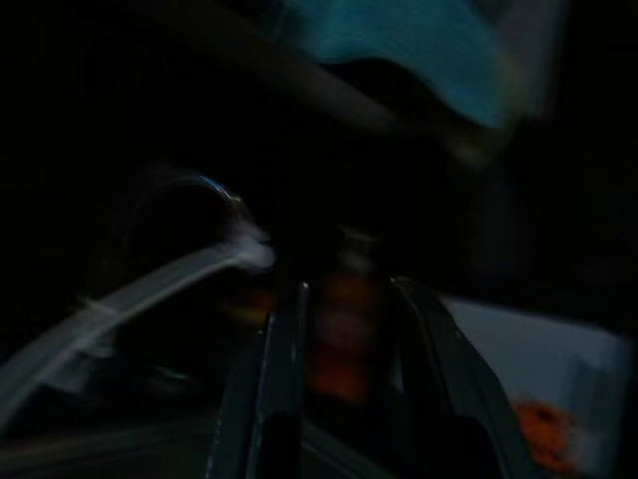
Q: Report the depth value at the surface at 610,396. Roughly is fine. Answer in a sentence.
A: Seen from the camera, the surface at 610,396 lies at a depth of 481 mm.
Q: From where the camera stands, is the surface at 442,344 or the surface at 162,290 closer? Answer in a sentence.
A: Comparing the surface at 442,344 and the surface at 162,290, the smaller distance from the camera belongs to the surface at 442,344.
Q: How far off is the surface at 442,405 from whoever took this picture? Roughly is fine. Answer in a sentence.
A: The depth of the surface at 442,405 is 71 mm.
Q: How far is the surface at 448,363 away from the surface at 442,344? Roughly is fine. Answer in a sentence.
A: Between the surface at 448,363 and the surface at 442,344, the distance is 4 mm.
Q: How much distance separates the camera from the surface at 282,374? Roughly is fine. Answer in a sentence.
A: From the look of it, the surface at 282,374 is 71 mm from the camera.
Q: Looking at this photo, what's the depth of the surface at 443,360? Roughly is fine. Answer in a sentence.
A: From the look of it, the surface at 443,360 is 76 mm from the camera.
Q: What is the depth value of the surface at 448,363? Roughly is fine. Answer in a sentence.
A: The surface at 448,363 has a depth from the camera of 75 mm.
